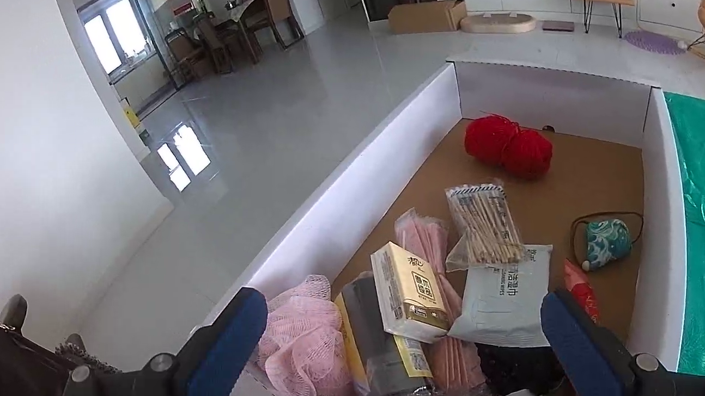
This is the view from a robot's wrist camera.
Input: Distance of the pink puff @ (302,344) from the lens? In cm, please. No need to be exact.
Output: It's roughly 21cm from the lens.
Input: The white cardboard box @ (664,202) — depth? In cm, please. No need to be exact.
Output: Looks like 21cm.
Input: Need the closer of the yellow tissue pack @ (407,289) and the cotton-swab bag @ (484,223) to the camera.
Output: The yellow tissue pack is closer to the camera.
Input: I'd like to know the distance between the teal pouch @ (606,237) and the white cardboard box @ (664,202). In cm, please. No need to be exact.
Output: Straight line: 7cm.
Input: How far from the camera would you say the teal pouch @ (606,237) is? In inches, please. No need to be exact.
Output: The teal pouch @ (606,237) sits about 11in away.
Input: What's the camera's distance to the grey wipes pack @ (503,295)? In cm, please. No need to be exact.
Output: Approximately 25cm.
